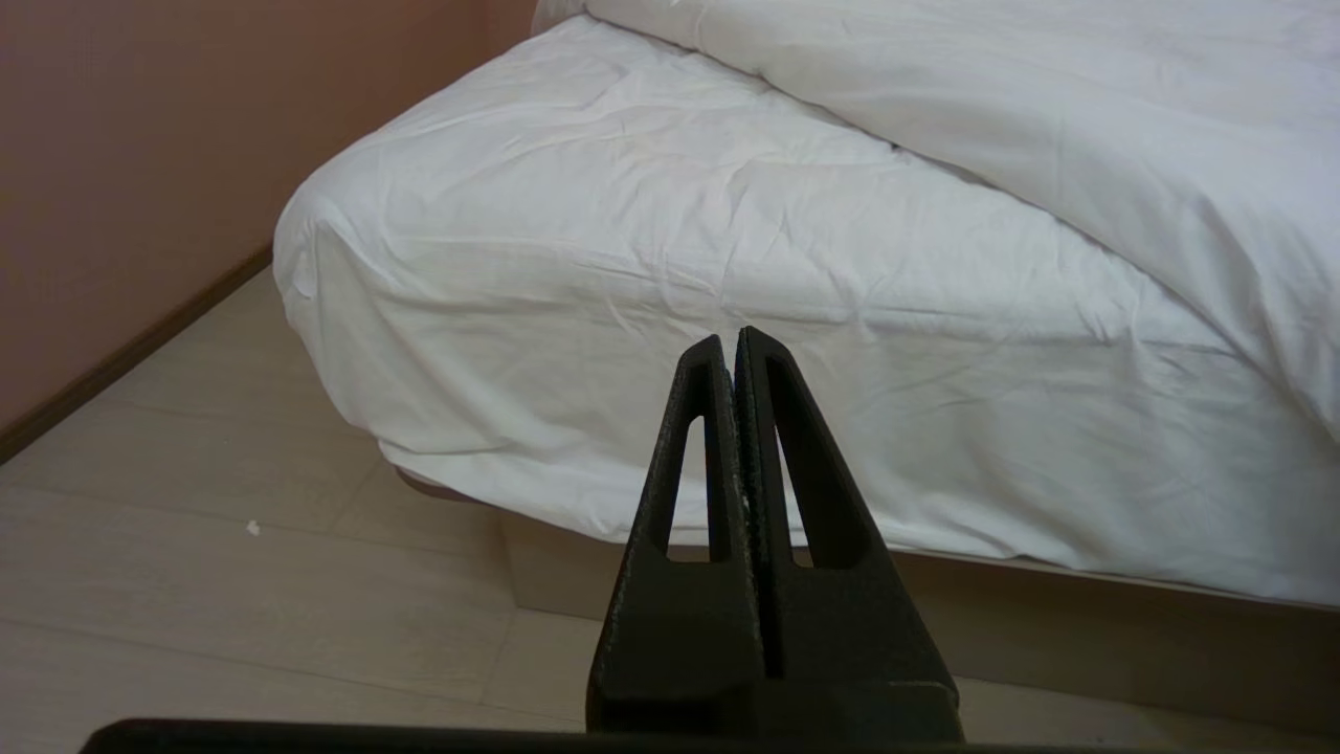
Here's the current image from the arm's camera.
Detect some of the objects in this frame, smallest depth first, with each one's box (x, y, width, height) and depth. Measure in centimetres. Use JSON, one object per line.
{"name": "white blanket", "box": [537, 0, 803, 438], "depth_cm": 49.0}
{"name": "white bed", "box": [274, 0, 1066, 605], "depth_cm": 53.7}

